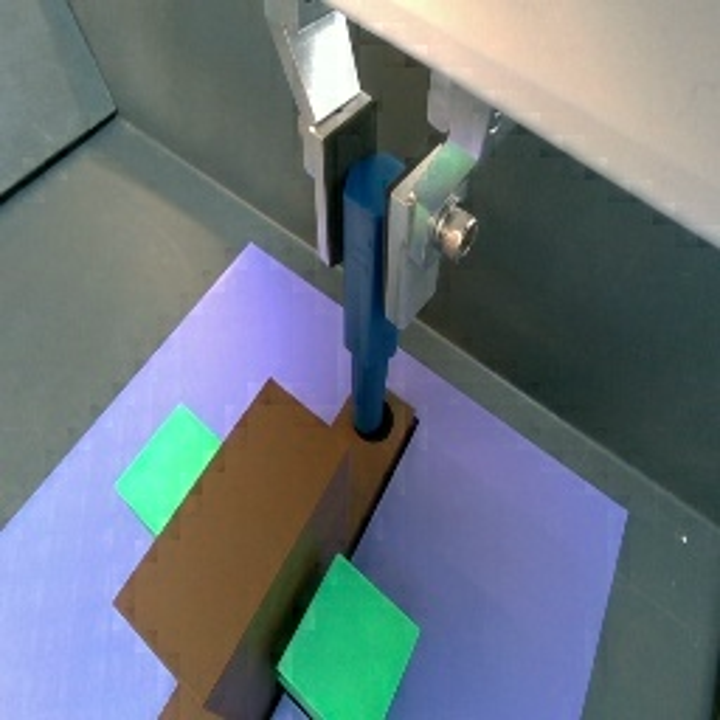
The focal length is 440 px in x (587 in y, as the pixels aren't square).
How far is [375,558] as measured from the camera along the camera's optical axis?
190 mm

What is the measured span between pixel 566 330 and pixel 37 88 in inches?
17.43

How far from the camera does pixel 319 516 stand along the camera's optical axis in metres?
0.124

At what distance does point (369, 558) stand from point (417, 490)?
0.033m

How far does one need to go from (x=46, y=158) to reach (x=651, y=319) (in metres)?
0.460

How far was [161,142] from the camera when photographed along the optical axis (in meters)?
0.392

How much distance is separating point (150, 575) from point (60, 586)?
10.5 centimetres

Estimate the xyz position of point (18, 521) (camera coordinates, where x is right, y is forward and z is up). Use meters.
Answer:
(-0.147, 0.191, -0.053)

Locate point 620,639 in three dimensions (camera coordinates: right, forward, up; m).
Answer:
(0.141, 0.228, -0.110)

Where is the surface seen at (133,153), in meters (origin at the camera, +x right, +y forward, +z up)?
(-0.195, 0.389, 0.138)

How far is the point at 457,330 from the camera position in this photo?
303 millimetres

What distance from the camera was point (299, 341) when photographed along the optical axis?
0.782ft

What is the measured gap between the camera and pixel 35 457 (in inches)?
10.29

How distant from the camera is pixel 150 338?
0.988 feet

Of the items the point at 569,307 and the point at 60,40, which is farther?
the point at 60,40

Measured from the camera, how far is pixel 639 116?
0.060 metres

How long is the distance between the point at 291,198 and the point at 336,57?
0.712ft

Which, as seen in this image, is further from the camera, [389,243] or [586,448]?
[586,448]

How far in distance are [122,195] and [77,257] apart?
5.7 cm

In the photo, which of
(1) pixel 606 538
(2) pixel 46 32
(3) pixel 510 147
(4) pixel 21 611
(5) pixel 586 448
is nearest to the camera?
(4) pixel 21 611

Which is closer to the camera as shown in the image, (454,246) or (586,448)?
(454,246)

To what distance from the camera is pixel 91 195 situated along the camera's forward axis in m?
0.363

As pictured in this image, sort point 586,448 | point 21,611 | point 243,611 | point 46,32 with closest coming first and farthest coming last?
point 243,611 < point 21,611 < point 586,448 < point 46,32
